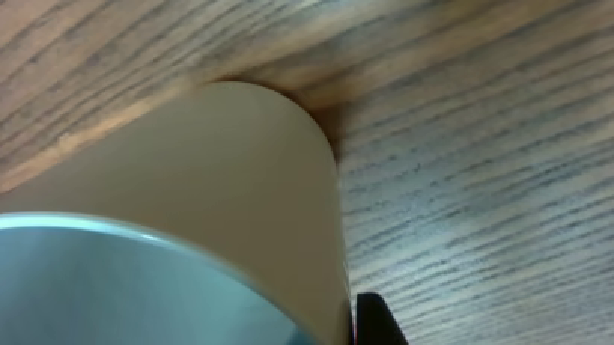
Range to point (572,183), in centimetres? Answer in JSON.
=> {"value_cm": 13.4}
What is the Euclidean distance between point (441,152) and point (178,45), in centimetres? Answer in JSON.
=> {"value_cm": 8.2}
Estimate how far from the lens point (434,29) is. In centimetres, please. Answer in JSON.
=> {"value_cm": 12.4}
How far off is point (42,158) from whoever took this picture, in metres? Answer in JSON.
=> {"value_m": 0.170}
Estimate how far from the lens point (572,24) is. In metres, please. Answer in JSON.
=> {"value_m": 0.116}
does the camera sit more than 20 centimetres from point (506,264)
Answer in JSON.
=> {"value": false}
